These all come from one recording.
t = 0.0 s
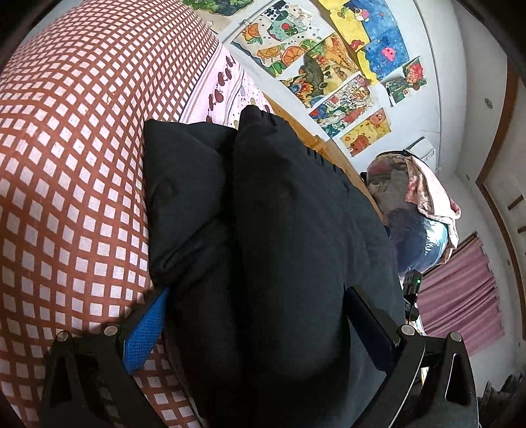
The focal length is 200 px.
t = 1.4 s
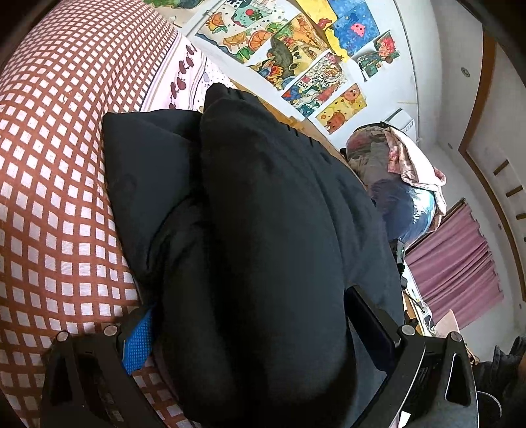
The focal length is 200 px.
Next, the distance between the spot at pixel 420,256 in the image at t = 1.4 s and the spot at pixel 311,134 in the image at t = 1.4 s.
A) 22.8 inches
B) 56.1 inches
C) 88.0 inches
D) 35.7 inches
C) 88.0 inches
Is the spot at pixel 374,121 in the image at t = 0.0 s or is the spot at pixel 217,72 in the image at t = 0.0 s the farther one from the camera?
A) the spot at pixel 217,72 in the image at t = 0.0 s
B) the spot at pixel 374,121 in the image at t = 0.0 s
B) the spot at pixel 374,121 in the image at t = 0.0 s
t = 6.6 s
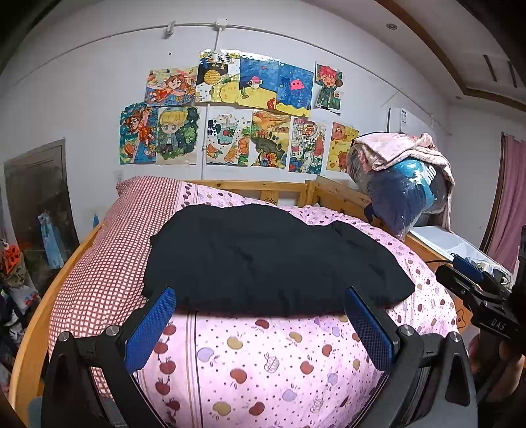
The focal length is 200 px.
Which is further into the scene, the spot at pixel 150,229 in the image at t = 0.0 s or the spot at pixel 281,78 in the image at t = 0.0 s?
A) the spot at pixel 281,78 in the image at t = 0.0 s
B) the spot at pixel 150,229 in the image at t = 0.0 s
A) the spot at pixel 281,78 in the image at t = 0.0 s
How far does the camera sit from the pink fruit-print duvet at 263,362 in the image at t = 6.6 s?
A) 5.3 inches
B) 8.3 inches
B) 8.3 inches
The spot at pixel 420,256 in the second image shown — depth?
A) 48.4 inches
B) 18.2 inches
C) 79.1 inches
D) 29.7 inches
C) 79.1 inches
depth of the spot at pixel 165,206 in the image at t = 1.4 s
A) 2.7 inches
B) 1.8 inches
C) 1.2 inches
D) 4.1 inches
D) 4.1 inches
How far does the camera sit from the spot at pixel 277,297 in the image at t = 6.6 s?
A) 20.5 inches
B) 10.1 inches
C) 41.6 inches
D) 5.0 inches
B) 10.1 inches
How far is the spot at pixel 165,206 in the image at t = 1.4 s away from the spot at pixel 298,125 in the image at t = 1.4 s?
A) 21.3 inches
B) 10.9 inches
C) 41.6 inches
C) 41.6 inches
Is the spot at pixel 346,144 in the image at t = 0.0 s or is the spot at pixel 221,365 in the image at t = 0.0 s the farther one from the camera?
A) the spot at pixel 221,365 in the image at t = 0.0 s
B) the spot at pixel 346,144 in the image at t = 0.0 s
B) the spot at pixel 346,144 in the image at t = 0.0 s
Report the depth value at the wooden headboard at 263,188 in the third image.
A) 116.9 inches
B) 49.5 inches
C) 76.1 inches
B) 49.5 inches
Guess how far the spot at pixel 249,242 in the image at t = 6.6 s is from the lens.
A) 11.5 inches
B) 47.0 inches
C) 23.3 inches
A) 11.5 inches
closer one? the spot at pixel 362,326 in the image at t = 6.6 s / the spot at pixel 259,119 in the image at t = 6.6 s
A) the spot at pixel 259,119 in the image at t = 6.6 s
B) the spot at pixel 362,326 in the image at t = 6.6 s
B) the spot at pixel 362,326 in the image at t = 6.6 s
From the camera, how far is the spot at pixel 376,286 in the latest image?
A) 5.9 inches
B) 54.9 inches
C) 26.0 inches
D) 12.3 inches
D) 12.3 inches
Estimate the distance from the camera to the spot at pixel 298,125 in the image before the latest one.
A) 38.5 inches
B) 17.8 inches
A) 38.5 inches
